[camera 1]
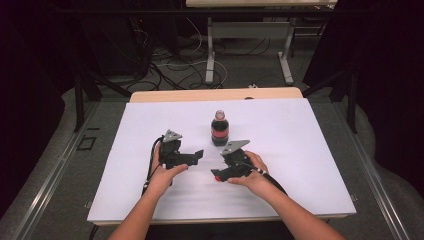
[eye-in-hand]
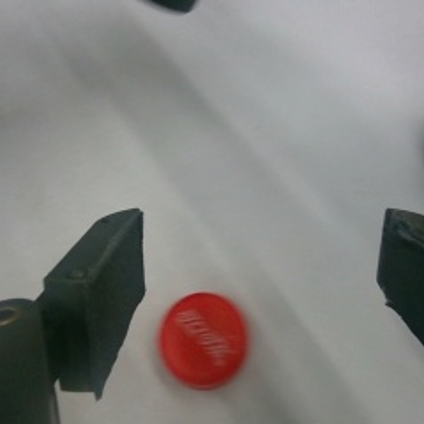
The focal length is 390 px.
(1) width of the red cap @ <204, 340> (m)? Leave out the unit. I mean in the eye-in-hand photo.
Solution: 0.028
